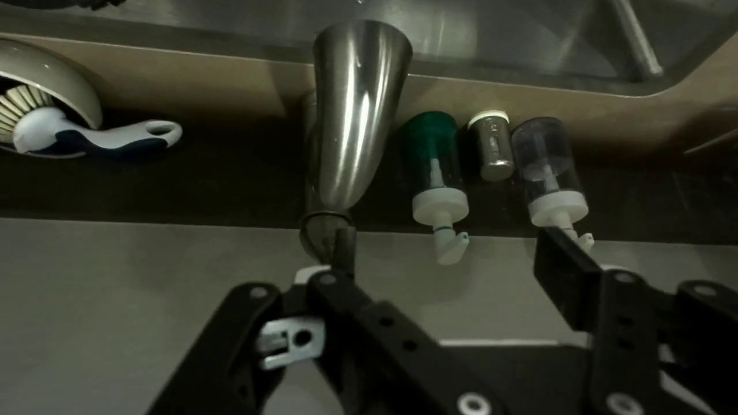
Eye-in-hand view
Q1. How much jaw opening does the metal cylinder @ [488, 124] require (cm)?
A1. 3.5 centimetres

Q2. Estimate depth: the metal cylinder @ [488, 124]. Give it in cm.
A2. 47.8 centimetres

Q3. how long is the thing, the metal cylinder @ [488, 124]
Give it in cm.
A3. 8.2 centimetres

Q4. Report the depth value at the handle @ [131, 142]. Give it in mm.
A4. 419 millimetres

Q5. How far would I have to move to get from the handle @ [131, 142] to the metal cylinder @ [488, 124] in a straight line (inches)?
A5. 14.8 inches

